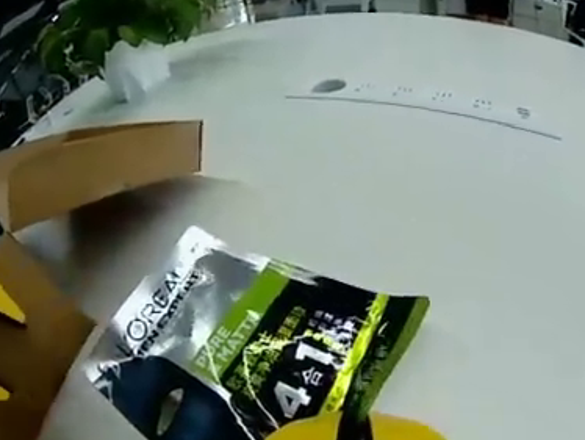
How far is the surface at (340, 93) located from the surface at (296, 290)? around 25.3 cm
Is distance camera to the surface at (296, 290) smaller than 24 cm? yes
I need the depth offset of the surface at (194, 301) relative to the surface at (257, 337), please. around 2.6 cm
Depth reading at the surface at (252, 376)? around 13.8 cm
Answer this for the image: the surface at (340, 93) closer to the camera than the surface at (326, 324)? no
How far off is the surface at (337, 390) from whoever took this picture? around 12.4 cm
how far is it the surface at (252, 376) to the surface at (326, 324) around 4.3 cm
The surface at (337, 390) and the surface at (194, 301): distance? around 9.6 cm
